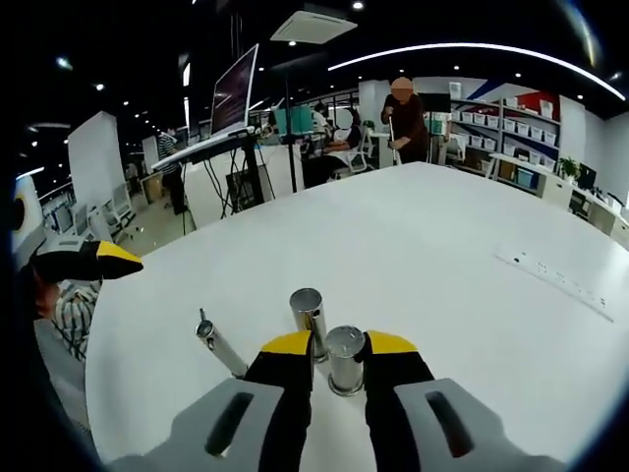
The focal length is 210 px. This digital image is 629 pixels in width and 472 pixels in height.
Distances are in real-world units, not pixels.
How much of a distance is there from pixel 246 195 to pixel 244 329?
7.812ft

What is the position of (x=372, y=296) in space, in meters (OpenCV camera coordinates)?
(0.046, 0.056, 0.201)

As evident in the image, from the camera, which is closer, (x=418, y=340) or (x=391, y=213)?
(x=418, y=340)

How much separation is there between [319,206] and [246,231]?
0.154m

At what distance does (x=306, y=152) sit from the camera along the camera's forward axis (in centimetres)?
216.2

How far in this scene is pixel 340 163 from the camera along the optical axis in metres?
2.227

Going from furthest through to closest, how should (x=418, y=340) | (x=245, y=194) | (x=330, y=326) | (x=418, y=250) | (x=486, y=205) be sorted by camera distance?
(x=245, y=194)
(x=486, y=205)
(x=418, y=250)
(x=330, y=326)
(x=418, y=340)

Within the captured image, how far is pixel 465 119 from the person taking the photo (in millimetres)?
3447

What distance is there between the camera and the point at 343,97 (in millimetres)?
4728

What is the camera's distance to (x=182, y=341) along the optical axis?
0.500 ft

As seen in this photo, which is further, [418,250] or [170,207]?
[170,207]

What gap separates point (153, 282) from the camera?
0.229m

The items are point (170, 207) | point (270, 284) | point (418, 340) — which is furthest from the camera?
point (170, 207)

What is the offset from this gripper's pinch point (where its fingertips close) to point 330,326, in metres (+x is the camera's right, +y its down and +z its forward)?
(-0.001, 0.015, 0.048)

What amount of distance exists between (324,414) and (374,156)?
144.64 inches

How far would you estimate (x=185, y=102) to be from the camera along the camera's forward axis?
3.084 m

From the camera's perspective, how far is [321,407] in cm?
11.0

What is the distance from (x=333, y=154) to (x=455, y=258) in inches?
85.02

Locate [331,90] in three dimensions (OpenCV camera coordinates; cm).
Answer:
(12.6, -401.5, 454.8)

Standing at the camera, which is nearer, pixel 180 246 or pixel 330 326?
pixel 330 326

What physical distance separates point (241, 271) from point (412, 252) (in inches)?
8.85

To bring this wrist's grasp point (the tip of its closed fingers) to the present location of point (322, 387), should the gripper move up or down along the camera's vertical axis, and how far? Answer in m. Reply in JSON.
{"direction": "down", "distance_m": 0.045}

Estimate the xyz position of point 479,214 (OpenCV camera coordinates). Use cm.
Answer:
(31.9, -5.4, 35.0)

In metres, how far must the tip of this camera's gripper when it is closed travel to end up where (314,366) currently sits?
0.041

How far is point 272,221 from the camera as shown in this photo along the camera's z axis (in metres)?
0.369

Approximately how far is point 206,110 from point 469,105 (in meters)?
6.190

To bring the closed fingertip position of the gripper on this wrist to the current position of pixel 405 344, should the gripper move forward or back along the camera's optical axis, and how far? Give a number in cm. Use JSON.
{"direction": "back", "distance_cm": 4.1}
